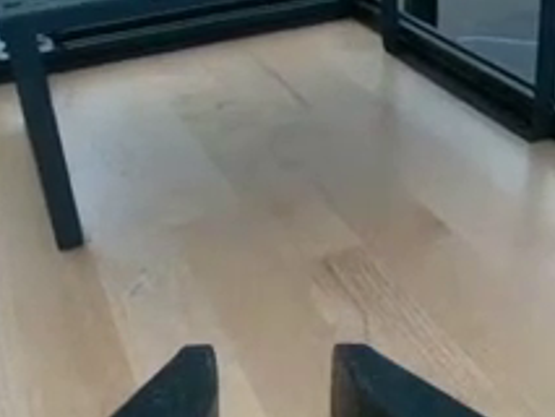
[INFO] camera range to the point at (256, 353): 38 cm
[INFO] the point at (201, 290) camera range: 43 cm
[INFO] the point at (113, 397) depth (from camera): 36 cm
